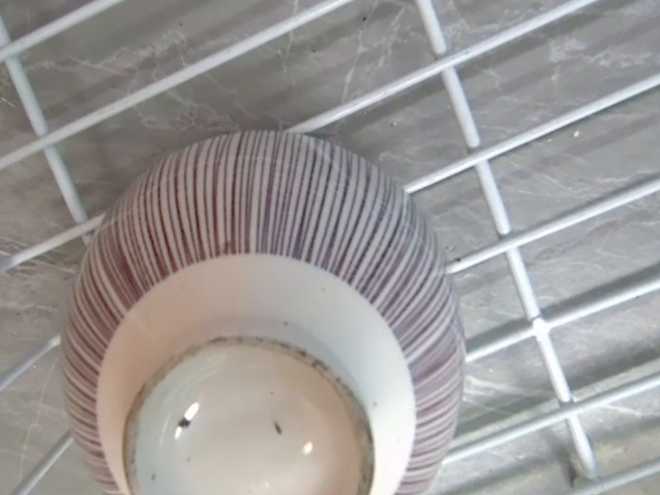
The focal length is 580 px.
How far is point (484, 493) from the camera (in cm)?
20.2
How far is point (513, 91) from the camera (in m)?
0.180
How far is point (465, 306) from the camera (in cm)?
19.1
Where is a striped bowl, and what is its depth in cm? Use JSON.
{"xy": [261, 335], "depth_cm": 11.3}
